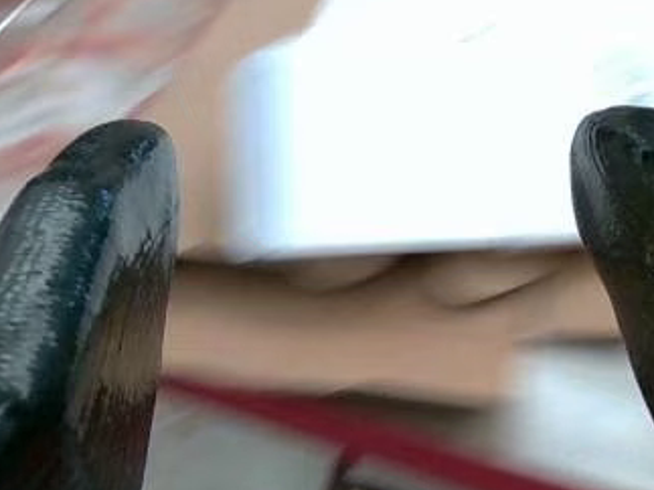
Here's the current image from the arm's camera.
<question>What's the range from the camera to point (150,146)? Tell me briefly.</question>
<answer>Measured from the camera, point (150,146) is 3.3 inches away.</answer>
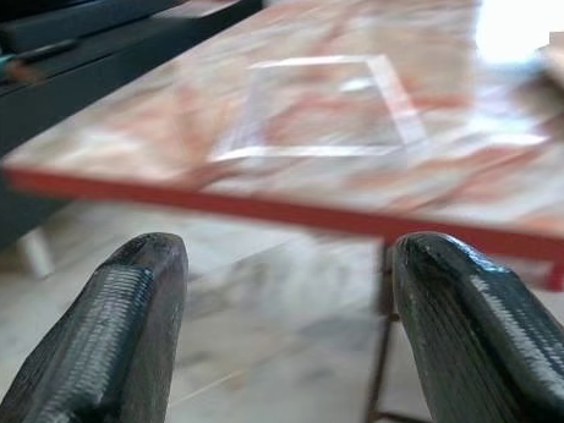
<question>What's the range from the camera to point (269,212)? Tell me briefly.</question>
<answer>Measured from the camera, point (269,212) is 10.3 inches away.</answer>
